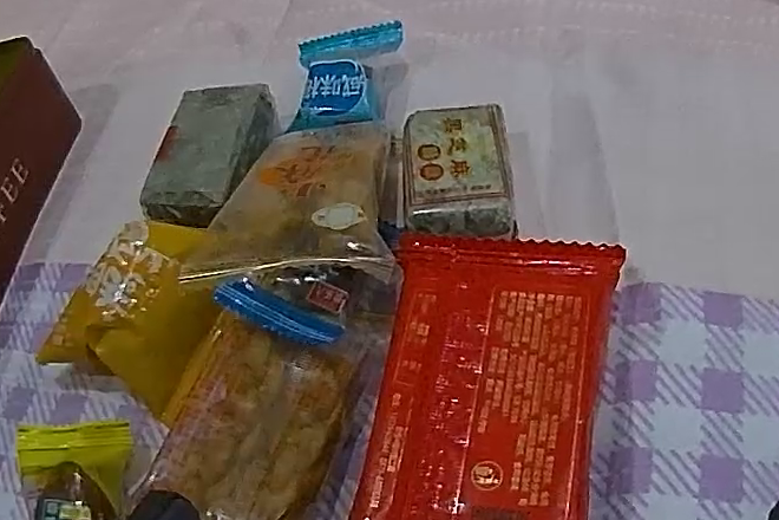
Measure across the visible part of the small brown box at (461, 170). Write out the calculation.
Physical size ≈ 3.4 cm
Endpoints: (398, 170), (510, 170)
Apparent size = 510 - 398 = 112 px
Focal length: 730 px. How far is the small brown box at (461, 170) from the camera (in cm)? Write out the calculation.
Distance from the camera = focal length × physical size / apparent size = 730 × 3.4 / 112 = 22.2 cm
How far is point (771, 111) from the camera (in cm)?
24.8
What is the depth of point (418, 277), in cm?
19.1
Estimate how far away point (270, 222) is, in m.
0.186
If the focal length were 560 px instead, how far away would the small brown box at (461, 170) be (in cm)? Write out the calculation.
Distance from the camera = focal length × physical size / apparent size = 560 × 3.4 / 112 = 17.0 cm
